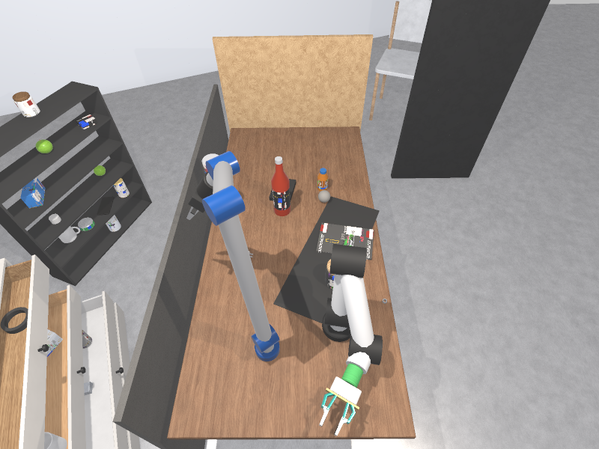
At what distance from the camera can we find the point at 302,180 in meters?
1.79

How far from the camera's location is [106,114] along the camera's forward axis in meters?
2.02

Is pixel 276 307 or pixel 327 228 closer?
pixel 276 307

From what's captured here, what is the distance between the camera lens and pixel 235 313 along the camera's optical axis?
1330 mm

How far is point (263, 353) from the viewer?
119.7 centimetres

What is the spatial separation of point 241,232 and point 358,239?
0.80 m

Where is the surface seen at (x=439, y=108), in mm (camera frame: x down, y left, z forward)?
(-722, -871, 2241)

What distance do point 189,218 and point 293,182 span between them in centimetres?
66.5

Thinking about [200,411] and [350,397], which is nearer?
[350,397]

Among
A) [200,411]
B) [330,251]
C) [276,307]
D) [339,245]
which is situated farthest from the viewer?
[330,251]

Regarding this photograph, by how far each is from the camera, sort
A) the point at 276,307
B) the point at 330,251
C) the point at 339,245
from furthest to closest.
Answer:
the point at 330,251, the point at 276,307, the point at 339,245

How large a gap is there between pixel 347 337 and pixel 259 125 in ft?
4.35

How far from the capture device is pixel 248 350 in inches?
48.79

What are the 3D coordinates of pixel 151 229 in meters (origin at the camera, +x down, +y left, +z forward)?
(0.032, 0.985, 2.406)

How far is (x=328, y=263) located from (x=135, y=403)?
737mm

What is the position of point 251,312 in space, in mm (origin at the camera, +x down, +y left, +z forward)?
(249, 134, 1022)

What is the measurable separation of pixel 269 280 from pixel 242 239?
61.4 centimetres

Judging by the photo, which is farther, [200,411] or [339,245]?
[200,411]

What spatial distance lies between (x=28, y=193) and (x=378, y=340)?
1.78m

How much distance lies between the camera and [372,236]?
1542 mm

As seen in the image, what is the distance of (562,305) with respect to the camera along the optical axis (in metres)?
2.00

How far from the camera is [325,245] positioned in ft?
4.97

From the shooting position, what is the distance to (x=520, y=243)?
7.503 ft
